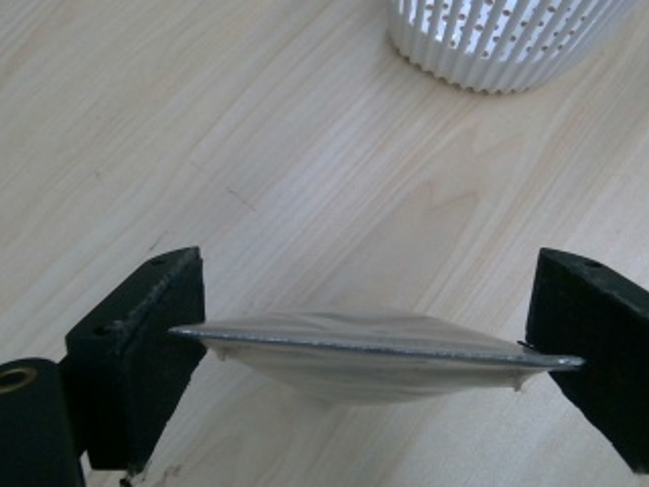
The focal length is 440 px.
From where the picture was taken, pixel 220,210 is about 22.6 cm away.
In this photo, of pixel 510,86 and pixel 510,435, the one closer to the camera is pixel 510,435.
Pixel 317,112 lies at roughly 23.8 cm from the camera.
